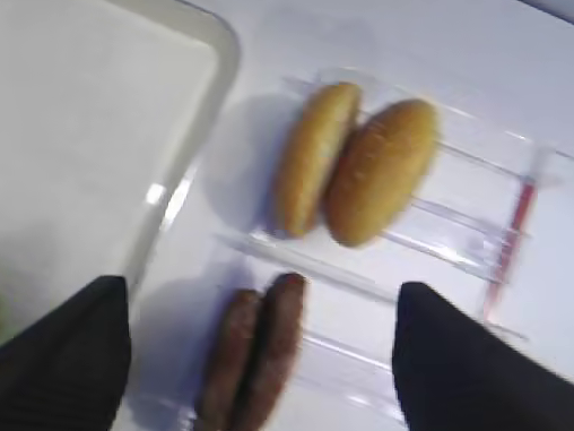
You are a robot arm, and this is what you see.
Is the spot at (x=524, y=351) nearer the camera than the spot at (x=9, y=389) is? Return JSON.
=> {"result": false}
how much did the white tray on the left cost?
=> can't tell from the photo
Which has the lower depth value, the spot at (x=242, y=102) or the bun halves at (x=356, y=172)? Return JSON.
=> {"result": "bun halves at (x=356, y=172)"}
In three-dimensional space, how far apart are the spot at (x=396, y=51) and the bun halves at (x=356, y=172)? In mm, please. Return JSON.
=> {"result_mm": 135}
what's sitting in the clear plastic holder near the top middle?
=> Two golden-brown bun-like pieces are lying side by side in it.
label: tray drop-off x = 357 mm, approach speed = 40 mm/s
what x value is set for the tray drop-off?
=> The tray drop-off x is set to 357 mm.
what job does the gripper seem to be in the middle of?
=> handling food, maybe making hot dogs
